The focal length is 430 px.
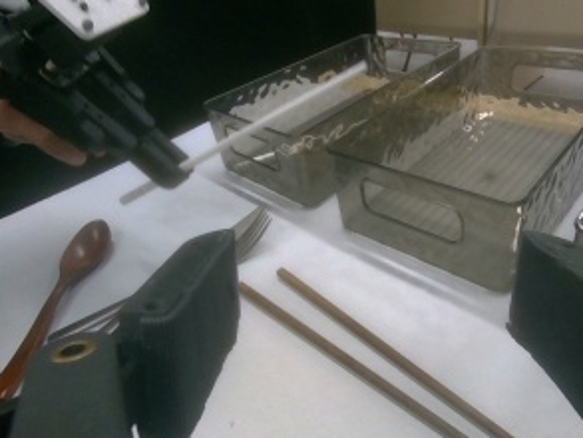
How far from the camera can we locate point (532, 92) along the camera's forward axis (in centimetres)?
43.3

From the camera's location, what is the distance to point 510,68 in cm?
43.9

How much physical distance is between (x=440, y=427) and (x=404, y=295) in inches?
3.78

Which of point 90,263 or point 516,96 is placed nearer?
point 90,263

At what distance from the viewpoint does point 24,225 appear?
492mm

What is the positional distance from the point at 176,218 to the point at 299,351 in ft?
0.725

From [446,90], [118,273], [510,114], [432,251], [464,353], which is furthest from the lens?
[510,114]

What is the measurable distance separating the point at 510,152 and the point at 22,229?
512mm

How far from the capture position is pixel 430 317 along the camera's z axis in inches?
10.95

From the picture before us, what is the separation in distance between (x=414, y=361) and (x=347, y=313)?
0.196 feet

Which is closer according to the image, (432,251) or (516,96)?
(432,251)

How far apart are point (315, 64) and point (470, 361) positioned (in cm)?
41.0

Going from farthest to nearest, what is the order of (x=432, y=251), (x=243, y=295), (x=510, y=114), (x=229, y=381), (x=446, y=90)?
(x=510, y=114) > (x=446, y=90) > (x=243, y=295) > (x=432, y=251) > (x=229, y=381)

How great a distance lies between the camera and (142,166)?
12.85 inches

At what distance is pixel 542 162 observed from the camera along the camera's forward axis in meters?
0.386

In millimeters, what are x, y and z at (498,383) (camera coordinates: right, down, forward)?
(117, 93, 231)

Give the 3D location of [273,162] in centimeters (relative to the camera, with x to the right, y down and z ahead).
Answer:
(-1.5, -5.2, 40.7)

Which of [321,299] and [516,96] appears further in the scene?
[516,96]

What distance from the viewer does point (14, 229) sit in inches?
19.32

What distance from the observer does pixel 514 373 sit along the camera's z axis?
0.234 meters

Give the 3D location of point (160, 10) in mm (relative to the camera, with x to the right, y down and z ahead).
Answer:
(-238, -382, 826)

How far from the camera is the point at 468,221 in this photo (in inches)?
10.33
